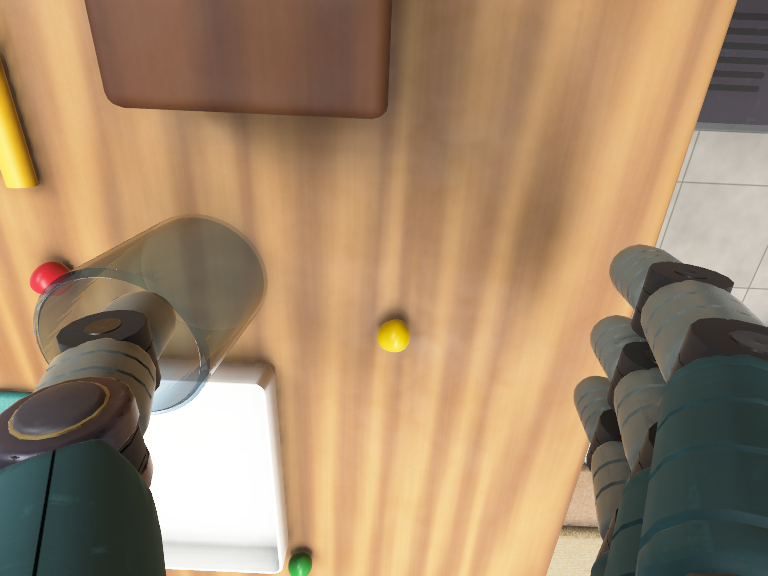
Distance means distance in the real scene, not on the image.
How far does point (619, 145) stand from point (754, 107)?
2.575 feet

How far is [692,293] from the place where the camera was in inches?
5.14

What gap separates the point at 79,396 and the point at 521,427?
31.4 centimetres

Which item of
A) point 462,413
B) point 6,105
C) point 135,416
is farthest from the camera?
point 462,413

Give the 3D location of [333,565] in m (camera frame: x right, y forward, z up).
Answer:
(-0.053, 0.418, -0.290)

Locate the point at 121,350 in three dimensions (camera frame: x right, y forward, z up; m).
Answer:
(-0.098, 0.149, -0.023)

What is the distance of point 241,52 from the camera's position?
0.16 meters

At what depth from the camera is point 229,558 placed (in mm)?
386

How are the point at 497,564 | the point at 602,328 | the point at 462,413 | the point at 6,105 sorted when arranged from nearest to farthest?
the point at 602,328 < the point at 6,105 < the point at 462,413 < the point at 497,564

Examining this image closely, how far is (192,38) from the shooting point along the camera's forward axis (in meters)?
0.16

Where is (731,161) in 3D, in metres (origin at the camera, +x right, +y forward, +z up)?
(0.912, 1.052, 0.332)

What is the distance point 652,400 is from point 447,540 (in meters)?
0.34

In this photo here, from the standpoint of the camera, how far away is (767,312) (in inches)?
48.35

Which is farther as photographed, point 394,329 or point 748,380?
point 394,329

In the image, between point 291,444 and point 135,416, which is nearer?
point 135,416

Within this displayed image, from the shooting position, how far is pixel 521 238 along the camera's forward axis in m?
0.27

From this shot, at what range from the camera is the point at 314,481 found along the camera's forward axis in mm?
369

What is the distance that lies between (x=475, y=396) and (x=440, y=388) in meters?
0.03

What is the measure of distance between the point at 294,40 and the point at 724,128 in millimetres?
940

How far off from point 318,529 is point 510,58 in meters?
0.43

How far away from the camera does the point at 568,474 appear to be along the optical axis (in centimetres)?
35.9

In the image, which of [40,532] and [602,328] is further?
[602,328]

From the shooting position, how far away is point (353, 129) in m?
0.24
